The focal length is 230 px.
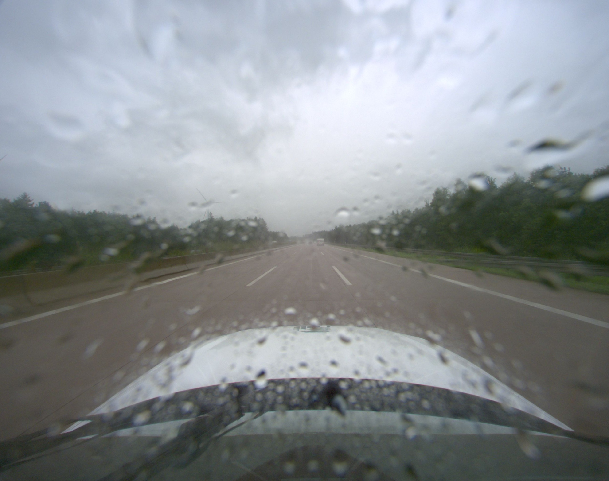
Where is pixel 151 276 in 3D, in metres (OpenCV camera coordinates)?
(-6.74, 1.58, 9.79)

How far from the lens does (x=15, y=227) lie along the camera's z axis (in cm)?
4213

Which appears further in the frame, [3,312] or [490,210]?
[490,210]

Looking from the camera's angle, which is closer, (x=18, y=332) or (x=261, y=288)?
(x=18, y=332)

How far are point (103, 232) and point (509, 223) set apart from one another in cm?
8654

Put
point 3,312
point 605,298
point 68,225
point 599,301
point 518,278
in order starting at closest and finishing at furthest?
point 3,312 < point 599,301 < point 605,298 < point 518,278 < point 68,225

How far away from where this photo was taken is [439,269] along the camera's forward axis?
11.6m

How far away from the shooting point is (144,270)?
9569mm

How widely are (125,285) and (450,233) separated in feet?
160

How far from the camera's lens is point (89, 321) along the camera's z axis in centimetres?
441

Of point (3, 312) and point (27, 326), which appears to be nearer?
point (27, 326)

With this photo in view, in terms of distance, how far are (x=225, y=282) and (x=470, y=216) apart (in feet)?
135

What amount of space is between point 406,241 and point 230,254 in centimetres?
5756

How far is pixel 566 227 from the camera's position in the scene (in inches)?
976

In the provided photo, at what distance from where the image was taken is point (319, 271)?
11256 mm

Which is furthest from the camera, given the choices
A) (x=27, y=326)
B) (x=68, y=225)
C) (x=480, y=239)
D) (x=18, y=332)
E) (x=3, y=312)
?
(x=68, y=225)

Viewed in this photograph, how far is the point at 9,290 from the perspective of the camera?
207 inches

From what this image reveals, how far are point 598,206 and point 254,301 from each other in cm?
3104

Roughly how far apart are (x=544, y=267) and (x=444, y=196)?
4986 cm

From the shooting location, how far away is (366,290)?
6944 millimetres

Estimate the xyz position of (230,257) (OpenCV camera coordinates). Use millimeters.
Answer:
(-6654, 1564, 19346)

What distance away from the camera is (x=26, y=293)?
18.3ft

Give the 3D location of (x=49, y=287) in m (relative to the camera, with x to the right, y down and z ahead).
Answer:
(-6.94, 1.27, 6.11)
